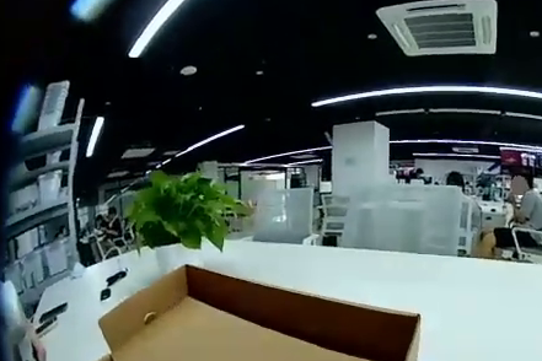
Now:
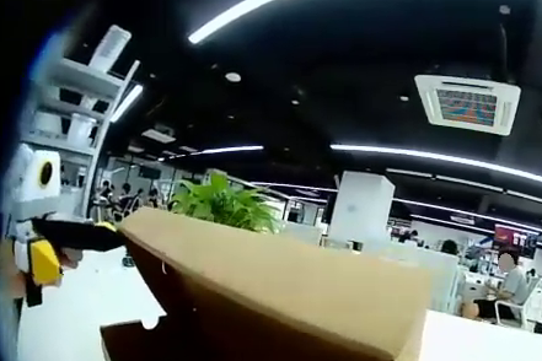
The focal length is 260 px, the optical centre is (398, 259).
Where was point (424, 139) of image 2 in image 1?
[406, 73]
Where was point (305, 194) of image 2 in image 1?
[301, 158]
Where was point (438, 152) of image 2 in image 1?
[424, 85]
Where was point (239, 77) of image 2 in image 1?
[194, 69]
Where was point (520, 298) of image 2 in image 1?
[539, 223]
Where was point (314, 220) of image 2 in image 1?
[317, 180]
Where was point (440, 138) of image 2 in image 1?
[422, 69]
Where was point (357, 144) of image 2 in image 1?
[338, 95]
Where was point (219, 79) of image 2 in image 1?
[175, 78]
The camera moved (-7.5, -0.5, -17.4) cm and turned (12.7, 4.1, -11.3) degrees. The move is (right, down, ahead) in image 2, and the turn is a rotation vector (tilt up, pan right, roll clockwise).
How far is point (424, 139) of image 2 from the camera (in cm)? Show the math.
Same point in image 1: (406, 73)
Lens distortion: too large to triangulate
Depth ≈ 356.8 cm
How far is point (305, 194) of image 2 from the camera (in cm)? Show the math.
Same point in image 1: (301, 158)
Lens distortion: too large to triangulate
Depth ≈ 510.9 cm
